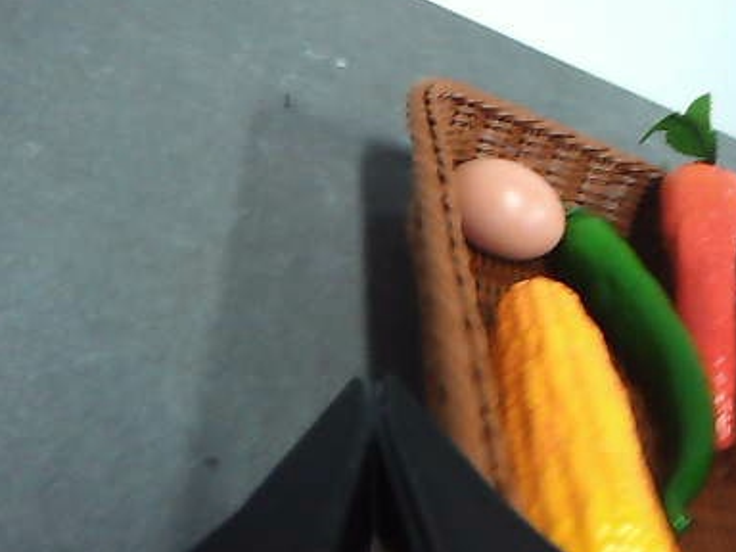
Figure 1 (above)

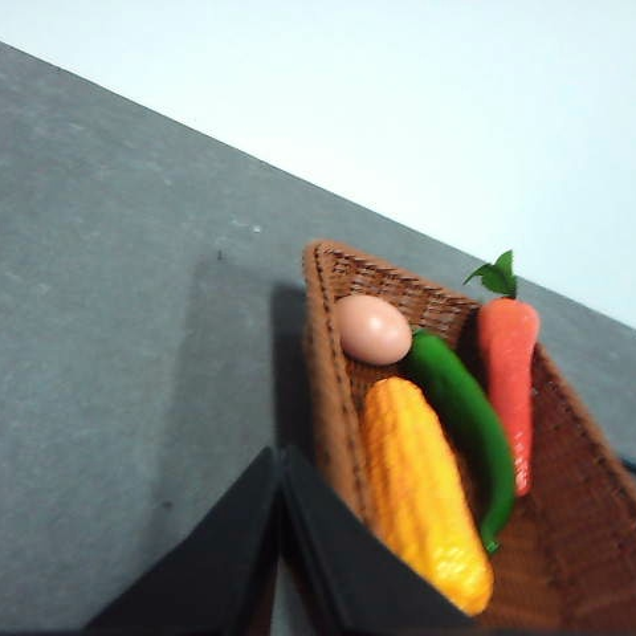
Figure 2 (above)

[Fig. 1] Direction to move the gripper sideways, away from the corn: left.
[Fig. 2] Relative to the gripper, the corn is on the right.
